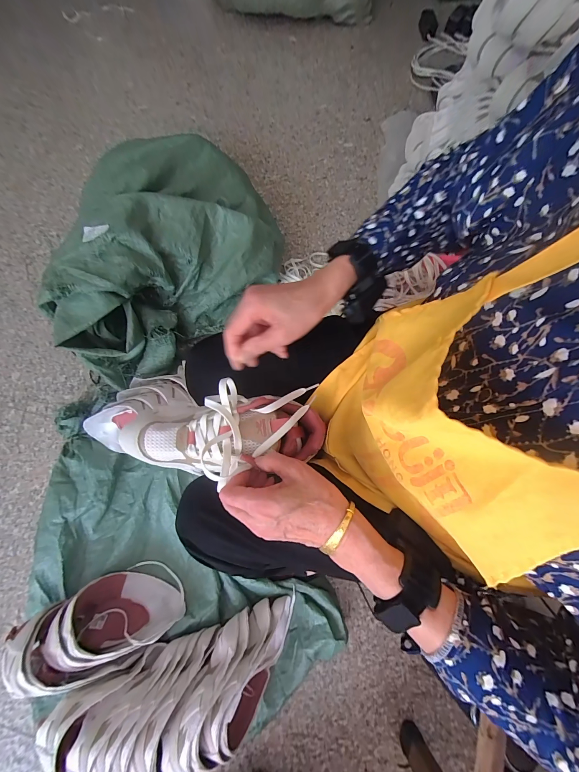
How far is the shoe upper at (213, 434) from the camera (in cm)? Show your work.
Endpoints: (117, 397), (310, 401)
Actual size ~ 23.8 cm
Size in the image = sqrt((310 - 117)**2 + (401 - 397)**2) = 193 px
Focal length ~ 280 px
Distance = focal length * actual size / size in the image = 280 * 23.8 / 193 = 34.5 cm
